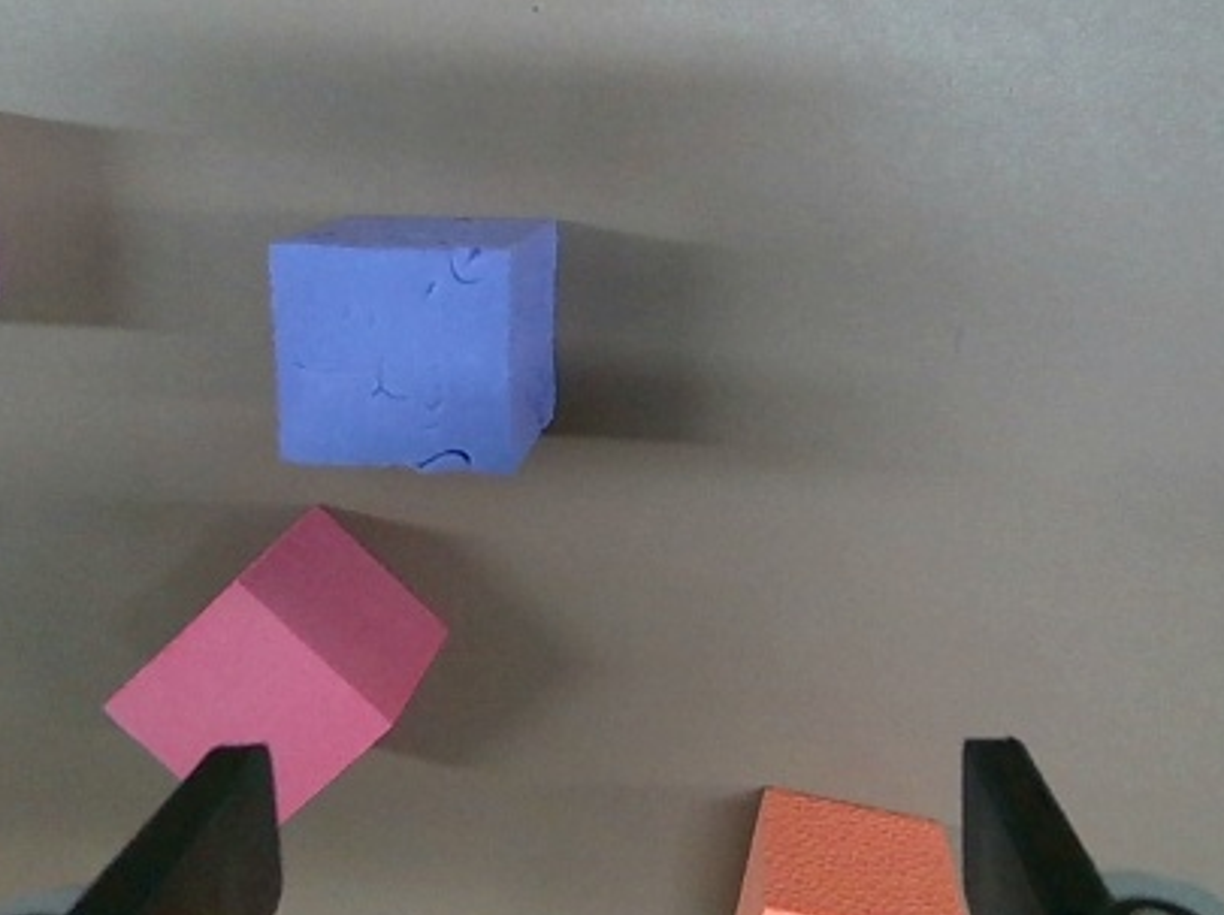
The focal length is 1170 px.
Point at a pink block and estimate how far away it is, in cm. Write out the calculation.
Position in the image: (306, 659)
Edge pixels: (212, 604), (361, 754)
Size in pixels = sqrt((361 - 212)^2 + (754 - 604)^2) = 211 px
True size: about 5.8 cm
Distance = focal length * true size / size in pixels = 1170 * 5.8 / 211 = 32.2 cm
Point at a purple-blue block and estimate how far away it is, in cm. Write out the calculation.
Position in the image: (412, 321)
Edge pixels: (276, 345), (554, 345)
Size in pixels = 554 - 276 = 278 px
True size: about 7.6 cm
Distance = focal length * true size / size in pixels = 1170 * 7.6 / 278 = 32.0 cm
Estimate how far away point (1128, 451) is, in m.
0.351
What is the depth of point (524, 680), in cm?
38.0
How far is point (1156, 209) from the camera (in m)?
0.335
